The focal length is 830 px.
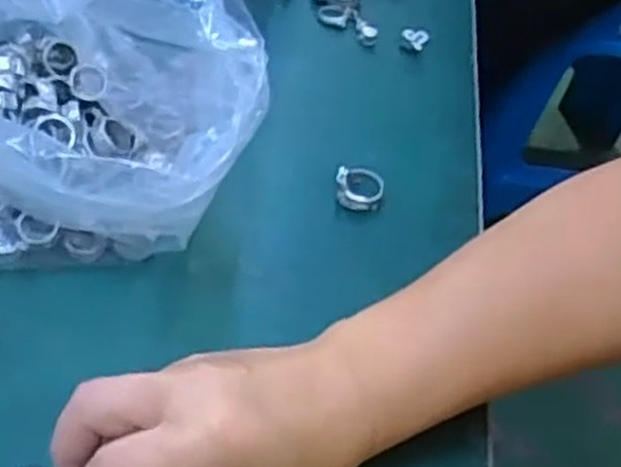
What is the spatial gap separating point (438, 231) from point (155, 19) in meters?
0.188

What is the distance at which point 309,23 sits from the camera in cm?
55.9

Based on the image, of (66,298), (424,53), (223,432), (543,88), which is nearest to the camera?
(223,432)

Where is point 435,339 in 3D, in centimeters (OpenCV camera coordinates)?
(5.2, 4.4, 35.2)

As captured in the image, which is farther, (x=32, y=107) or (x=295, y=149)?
(x=295, y=149)

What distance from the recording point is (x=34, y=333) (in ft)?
1.256

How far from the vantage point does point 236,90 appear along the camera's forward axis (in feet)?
1.208

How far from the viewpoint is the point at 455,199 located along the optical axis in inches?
18.85

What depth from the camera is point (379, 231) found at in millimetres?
456

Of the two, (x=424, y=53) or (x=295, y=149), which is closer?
(x=295, y=149)

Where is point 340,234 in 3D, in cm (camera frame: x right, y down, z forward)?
(1.6, 0.0, 45.2)

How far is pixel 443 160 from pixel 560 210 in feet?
0.450

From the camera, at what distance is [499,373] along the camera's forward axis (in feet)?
1.152

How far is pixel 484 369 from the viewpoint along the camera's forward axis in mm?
349

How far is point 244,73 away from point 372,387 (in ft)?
0.487

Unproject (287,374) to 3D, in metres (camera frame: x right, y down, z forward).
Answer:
(-0.009, 0.056, 0.332)

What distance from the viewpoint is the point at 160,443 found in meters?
0.295

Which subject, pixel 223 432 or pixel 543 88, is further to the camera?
pixel 543 88

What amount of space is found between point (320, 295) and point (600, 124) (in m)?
1.316

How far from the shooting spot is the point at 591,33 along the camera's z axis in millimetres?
1084

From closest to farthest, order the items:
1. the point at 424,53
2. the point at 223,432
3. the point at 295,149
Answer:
the point at 223,432, the point at 295,149, the point at 424,53

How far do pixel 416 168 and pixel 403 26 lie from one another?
0.123m

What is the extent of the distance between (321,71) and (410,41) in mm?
65
